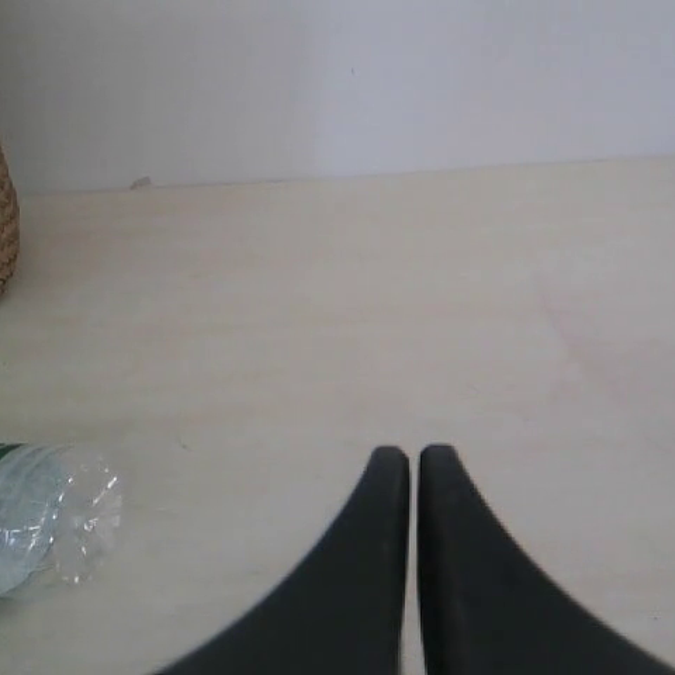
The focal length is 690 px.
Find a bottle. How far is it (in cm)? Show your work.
Location: (48, 499)
Edge pixels: (48, 446), (48, 585)
Apparent size = 585 - 446 = 139 px
Real size ≈ 6.2 cm
Depth = focal length × real size / apparent size = 690 × 6.2 / 139 = 30.8 cm
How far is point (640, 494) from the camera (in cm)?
33.3
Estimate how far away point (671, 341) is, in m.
0.433
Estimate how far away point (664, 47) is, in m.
0.611
